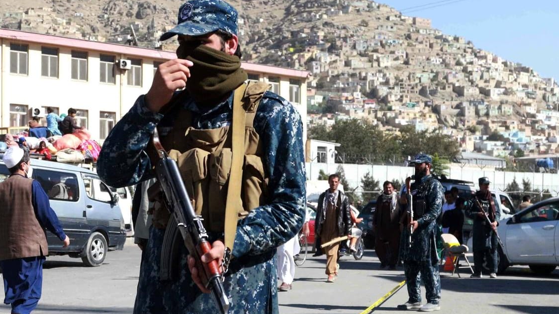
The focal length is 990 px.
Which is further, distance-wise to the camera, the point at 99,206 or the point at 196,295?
the point at 99,206

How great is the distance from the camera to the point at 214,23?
341 cm

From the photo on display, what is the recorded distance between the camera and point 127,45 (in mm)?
59690

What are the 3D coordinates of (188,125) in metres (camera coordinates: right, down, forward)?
(-0.32, -0.11, 3.44)

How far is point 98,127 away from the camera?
187ft

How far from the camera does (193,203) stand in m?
3.29

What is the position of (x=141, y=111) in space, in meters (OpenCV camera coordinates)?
(-0.46, -0.15, 3.34)

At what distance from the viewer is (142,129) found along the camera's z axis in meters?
3.35

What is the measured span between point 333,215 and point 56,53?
39.9 metres

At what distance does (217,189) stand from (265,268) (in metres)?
0.34

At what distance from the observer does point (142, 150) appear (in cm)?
337

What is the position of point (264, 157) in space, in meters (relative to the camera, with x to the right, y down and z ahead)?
(-0.05, 0.00, 3.40)

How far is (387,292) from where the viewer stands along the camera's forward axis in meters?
15.0

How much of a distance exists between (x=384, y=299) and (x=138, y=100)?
10511 mm

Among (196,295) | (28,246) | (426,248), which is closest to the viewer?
(196,295)

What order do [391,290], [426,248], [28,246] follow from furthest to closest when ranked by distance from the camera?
[391,290] → [426,248] → [28,246]

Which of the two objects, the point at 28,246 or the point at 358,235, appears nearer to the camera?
the point at 28,246

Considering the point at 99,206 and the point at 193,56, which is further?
the point at 99,206

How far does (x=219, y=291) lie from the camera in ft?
10.2

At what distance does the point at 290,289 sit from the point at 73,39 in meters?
42.1

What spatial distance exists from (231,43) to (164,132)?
1.29ft

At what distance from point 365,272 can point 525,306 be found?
7279mm

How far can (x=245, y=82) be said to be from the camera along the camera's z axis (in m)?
3.52
